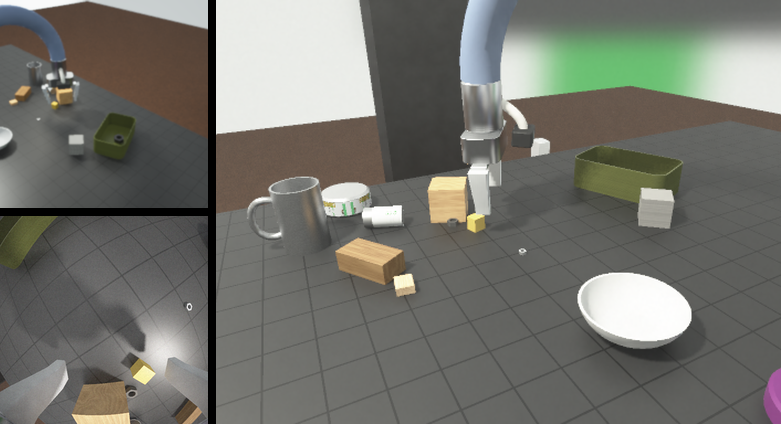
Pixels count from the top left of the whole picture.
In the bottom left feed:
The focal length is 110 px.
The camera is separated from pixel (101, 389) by 4.8 inches.
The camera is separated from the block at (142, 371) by 4.3 inches.
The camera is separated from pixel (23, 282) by 5.4 inches.
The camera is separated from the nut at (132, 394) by 5.1 inches.
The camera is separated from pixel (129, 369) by 5.2 inches.
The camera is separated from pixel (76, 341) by 5.3 inches.
